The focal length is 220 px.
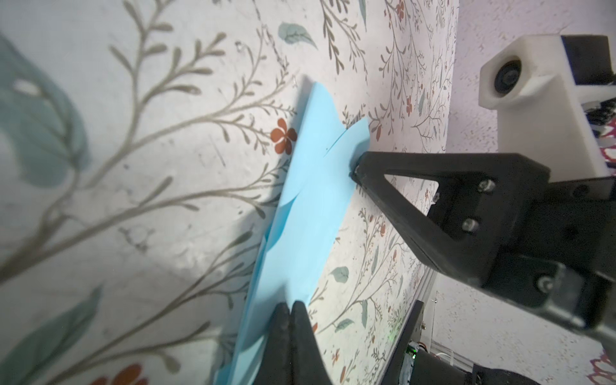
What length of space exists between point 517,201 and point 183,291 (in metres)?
0.150

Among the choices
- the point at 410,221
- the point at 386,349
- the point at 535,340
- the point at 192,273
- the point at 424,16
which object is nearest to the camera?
the point at 192,273

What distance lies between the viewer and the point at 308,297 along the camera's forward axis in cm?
11.3

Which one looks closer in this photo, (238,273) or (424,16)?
(238,273)

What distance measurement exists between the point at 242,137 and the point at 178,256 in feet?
0.131

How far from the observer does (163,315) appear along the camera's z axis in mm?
61

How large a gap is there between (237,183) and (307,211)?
0.040 meters

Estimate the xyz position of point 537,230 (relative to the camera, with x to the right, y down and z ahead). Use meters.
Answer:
(0.114, 0.017, 0.099)

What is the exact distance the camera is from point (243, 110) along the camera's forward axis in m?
0.073

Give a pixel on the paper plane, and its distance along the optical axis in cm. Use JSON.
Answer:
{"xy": [313, 199], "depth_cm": 10.4}

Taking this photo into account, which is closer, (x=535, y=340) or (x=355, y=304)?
(x=355, y=304)

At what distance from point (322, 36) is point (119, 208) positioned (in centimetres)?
10.3

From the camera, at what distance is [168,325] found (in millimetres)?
62

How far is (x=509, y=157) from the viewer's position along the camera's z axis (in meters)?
0.108

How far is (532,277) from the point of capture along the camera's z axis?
0.287 ft

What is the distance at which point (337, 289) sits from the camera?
0.138 m

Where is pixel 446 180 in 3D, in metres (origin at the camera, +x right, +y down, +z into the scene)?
(0.096, -0.006, 0.131)

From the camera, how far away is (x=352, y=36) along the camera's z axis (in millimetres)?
120
